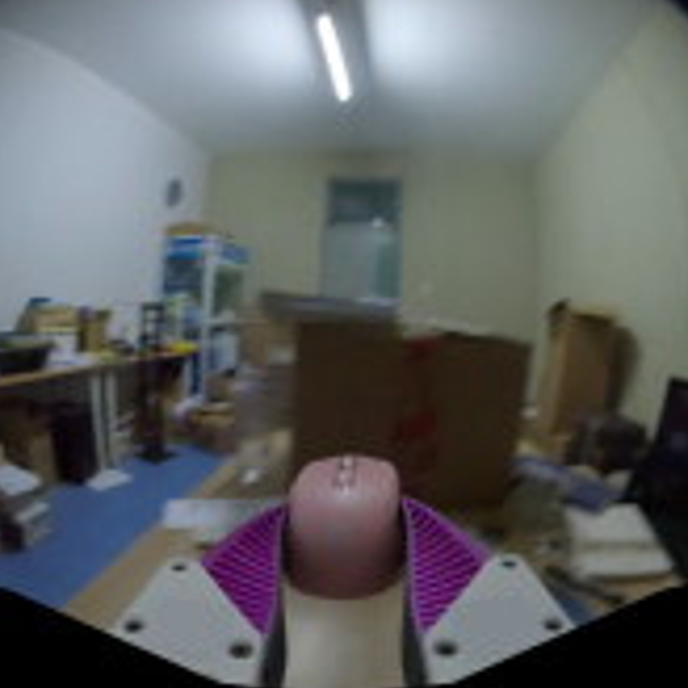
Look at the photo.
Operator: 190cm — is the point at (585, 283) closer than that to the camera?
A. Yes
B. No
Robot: B.
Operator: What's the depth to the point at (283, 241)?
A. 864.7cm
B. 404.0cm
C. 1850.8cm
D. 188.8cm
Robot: B.
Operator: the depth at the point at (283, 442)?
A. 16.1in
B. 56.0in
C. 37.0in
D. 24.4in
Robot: C.
